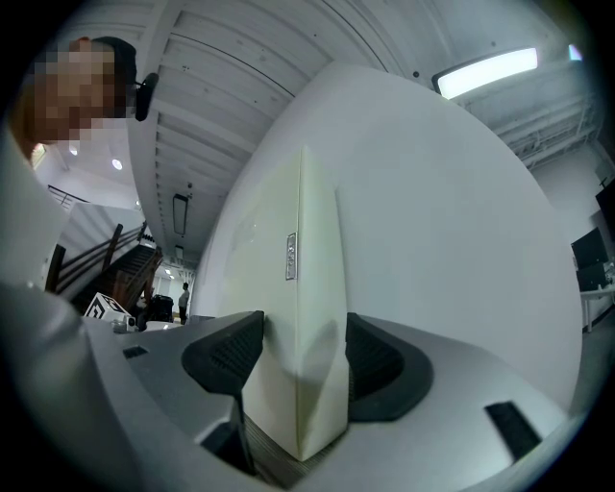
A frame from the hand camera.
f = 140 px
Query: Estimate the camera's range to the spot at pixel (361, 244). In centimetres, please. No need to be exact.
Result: 18 centimetres
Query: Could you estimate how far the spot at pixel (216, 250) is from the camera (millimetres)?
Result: 1238 millimetres
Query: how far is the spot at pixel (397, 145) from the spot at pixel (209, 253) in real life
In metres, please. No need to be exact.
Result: 2.01 metres
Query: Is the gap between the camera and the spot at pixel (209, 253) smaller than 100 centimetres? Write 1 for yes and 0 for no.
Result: 0
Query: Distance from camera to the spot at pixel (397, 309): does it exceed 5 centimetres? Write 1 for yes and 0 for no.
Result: 1
